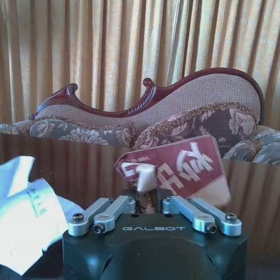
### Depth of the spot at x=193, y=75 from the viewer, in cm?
157.6 cm or so.

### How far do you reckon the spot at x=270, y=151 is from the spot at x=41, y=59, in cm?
It comes to 212.4 cm.

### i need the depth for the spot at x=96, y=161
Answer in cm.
39.2 cm from the camera.

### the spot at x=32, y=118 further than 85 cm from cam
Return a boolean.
True

